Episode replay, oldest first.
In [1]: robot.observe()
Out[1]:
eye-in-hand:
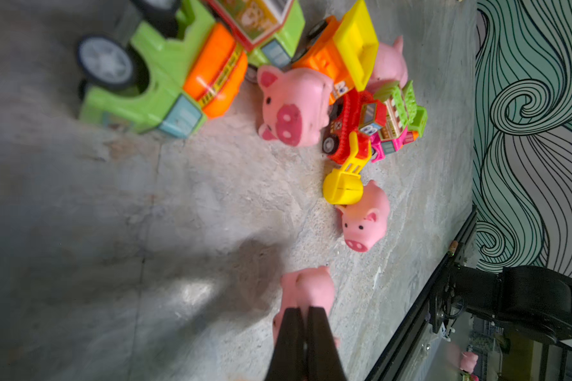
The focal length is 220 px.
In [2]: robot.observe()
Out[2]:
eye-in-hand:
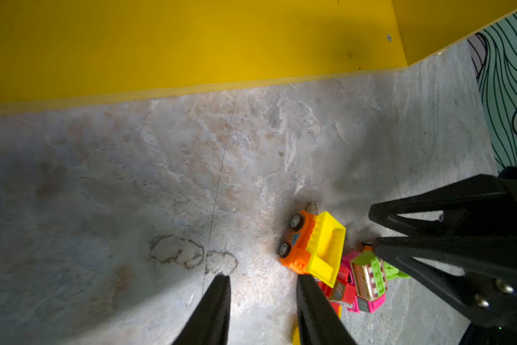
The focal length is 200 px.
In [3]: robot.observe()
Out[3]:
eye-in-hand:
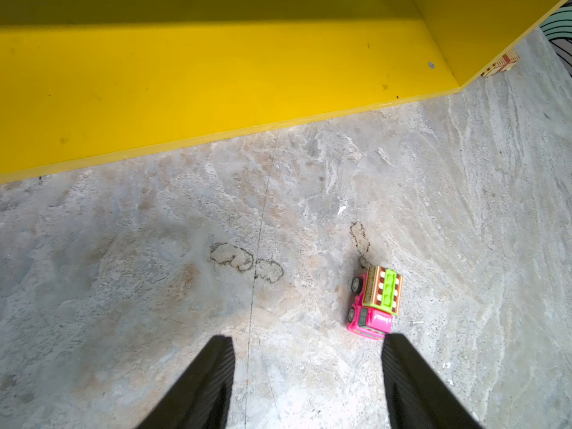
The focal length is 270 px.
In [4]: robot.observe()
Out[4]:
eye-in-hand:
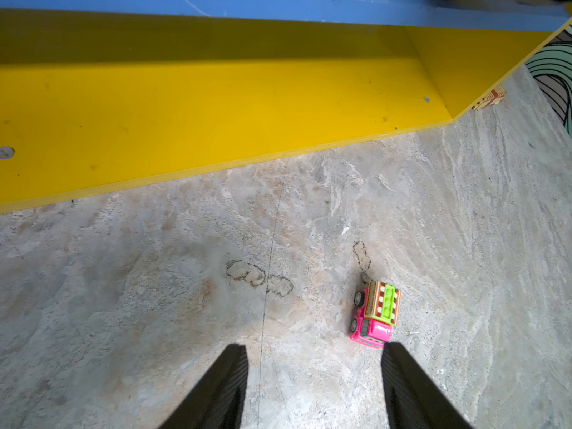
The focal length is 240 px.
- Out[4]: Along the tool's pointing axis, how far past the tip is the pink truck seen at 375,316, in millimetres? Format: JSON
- {"answer_mm": 78}
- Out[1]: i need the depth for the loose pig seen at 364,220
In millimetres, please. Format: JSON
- {"answer_mm": 144}
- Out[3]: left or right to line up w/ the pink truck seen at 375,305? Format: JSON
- {"answer": "right"}
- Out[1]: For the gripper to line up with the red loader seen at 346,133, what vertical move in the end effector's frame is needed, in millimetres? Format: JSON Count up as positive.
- {"up_mm": 59}
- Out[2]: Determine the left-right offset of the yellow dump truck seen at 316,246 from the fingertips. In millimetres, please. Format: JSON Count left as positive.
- {"left_mm": -36}
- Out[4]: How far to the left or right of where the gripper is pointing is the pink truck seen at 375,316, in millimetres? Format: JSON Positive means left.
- {"left_mm": -50}
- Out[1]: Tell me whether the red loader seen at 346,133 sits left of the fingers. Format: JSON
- {"answer": false}
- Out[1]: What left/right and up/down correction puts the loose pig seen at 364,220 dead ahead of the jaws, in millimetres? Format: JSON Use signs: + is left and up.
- {"left_mm": -40, "up_mm": 10}
